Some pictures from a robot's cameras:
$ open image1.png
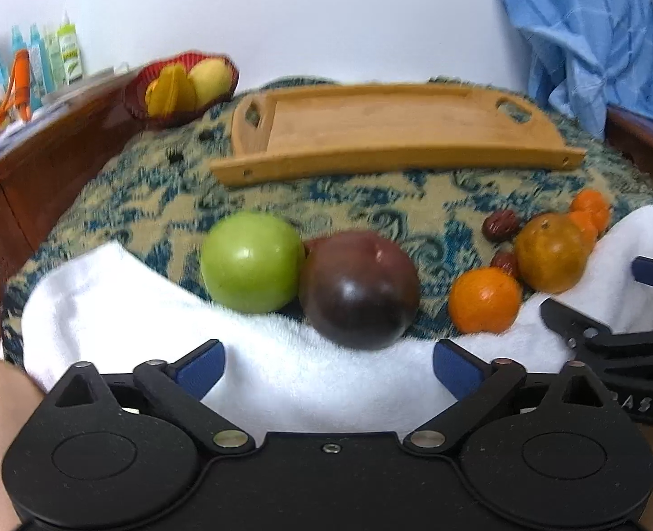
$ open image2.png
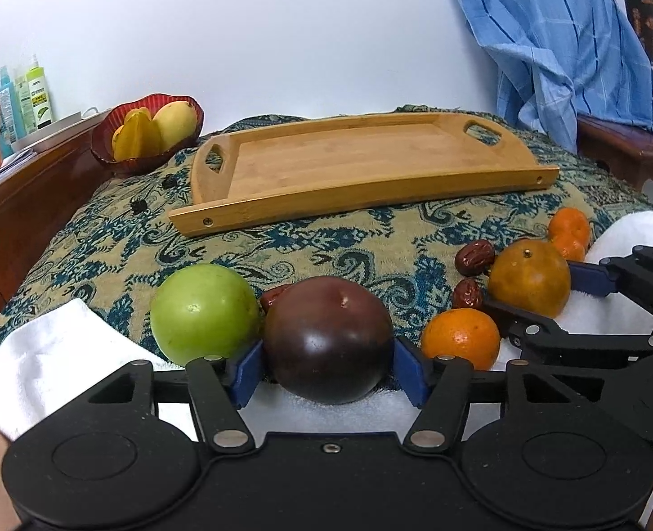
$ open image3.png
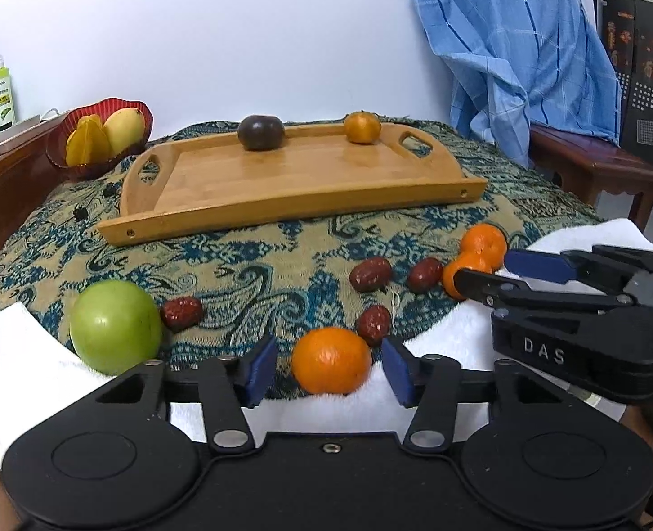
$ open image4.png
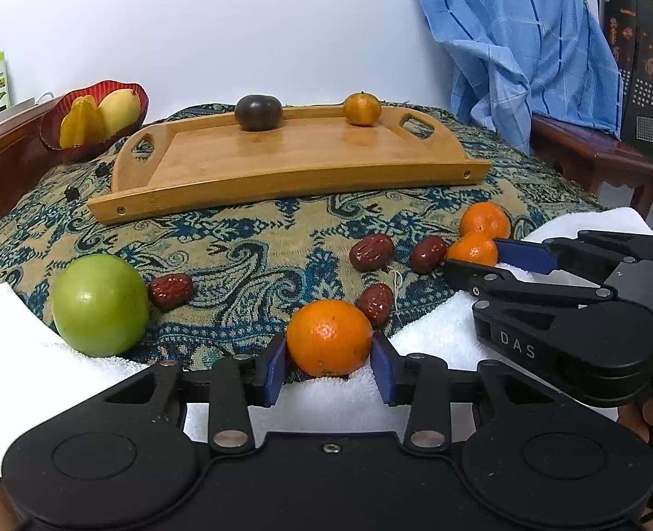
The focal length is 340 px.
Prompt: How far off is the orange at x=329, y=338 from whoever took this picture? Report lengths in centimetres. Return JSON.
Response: {"estimate_cm": 13.4}

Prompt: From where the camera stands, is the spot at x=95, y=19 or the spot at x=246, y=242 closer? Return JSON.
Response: {"estimate": "spot at x=246, y=242"}

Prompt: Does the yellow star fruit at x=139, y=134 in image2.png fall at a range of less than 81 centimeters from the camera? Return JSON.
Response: {"estimate": true}

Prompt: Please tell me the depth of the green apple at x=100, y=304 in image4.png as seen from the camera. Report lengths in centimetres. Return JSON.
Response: {"estimate_cm": 13.7}

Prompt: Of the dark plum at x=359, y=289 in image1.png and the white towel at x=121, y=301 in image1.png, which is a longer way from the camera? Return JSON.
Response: {"estimate": "white towel"}

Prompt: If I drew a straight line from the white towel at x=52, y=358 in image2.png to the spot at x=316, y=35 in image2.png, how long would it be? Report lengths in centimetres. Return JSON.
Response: {"estimate_cm": 77.3}

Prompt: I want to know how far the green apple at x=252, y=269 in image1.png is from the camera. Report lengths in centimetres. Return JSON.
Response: {"estimate_cm": 16.2}

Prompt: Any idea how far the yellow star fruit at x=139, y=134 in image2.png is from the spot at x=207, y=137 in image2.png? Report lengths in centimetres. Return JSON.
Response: {"estimate_cm": 18.4}

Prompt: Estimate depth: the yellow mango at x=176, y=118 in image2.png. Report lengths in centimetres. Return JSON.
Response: {"estimate_cm": 47.1}

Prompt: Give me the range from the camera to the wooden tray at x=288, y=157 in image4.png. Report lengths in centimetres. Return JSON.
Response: {"estimate_cm": 33.7}

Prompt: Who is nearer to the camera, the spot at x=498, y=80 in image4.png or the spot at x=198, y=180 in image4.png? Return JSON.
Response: {"estimate": "spot at x=198, y=180 in image4.png"}

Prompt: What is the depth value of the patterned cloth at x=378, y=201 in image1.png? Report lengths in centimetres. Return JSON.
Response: {"estimate_cm": 25.9}

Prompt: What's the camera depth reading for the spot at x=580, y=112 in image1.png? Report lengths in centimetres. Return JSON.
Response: {"estimate_cm": 52.4}

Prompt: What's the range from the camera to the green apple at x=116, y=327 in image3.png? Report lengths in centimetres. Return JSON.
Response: {"estimate_cm": 15.1}

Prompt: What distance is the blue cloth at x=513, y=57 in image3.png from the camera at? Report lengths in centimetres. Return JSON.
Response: {"estimate_cm": 61.8}

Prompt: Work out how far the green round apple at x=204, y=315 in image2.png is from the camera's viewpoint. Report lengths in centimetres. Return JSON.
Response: {"estimate_cm": 14.6}

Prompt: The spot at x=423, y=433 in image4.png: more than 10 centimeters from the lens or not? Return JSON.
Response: {"estimate": false}

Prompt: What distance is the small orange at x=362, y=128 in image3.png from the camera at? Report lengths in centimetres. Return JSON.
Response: {"estimate_cm": 43.6}

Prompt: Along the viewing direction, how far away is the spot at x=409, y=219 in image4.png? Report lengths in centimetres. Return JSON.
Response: {"estimate_cm": 26.8}

